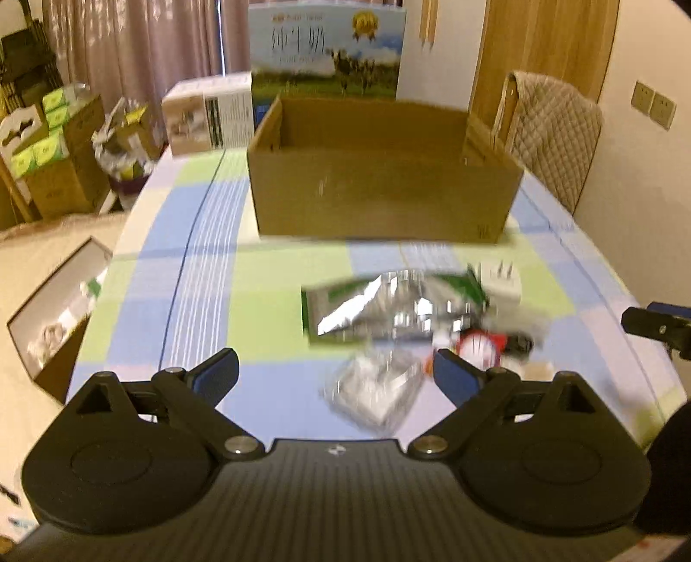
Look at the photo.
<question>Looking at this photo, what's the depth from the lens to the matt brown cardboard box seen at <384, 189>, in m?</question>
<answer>Approximately 0.364 m</answer>
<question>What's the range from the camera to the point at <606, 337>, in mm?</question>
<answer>Approximately 317 mm</answer>
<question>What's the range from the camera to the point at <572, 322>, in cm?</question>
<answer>Approximately 33.8 cm</answer>
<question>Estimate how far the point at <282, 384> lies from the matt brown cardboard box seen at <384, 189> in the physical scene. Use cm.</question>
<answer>Approximately 23.9 cm</answer>
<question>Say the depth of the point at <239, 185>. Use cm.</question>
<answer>Approximately 51.1 cm</answer>
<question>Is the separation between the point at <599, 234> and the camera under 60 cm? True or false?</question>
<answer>False</answer>
